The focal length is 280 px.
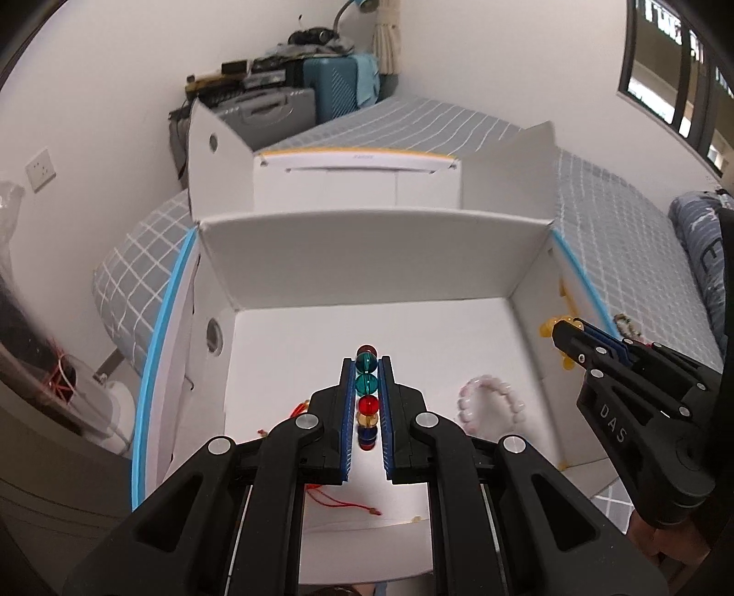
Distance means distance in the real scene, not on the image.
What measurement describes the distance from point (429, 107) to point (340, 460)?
1235 mm

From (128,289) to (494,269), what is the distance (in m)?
0.481

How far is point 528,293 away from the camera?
285 mm

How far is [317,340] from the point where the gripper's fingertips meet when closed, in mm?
152

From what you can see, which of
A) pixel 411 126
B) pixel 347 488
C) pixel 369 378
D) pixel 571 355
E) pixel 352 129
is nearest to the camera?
pixel 369 378

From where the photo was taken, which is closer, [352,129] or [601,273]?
[601,273]

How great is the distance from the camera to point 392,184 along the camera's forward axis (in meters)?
0.424

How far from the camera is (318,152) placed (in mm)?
396

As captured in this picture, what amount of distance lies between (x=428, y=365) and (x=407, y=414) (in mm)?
194

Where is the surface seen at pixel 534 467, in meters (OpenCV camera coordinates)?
(0.041, 0.041, 0.051)

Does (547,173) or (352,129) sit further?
(352,129)

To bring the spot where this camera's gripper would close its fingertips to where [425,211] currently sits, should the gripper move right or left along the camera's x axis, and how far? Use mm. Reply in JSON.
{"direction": "right", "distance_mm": 49}

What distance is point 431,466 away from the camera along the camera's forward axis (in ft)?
0.205

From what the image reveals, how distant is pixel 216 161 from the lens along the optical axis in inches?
9.18

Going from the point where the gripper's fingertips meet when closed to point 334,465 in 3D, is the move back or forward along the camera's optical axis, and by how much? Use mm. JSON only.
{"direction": "back", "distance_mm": 68}

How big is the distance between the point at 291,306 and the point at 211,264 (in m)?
0.099

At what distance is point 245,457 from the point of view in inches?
2.53

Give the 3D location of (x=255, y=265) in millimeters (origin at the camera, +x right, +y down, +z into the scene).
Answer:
(-99, -32, 239)

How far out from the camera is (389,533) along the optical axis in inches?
6.67

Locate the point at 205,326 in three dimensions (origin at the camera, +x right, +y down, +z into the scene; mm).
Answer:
(-133, 21, 208)

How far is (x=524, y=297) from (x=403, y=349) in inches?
6.23

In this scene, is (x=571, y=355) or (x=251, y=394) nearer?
(x=571, y=355)

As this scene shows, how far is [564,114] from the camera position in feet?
2.429

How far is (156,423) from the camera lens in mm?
116

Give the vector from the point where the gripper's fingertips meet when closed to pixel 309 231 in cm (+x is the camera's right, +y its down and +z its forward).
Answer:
(-4.4, -9.1, 8.8)

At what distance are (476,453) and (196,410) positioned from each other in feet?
0.631

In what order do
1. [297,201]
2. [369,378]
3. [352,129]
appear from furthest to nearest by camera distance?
1. [352,129]
2. [297,201]
3. [369,378]
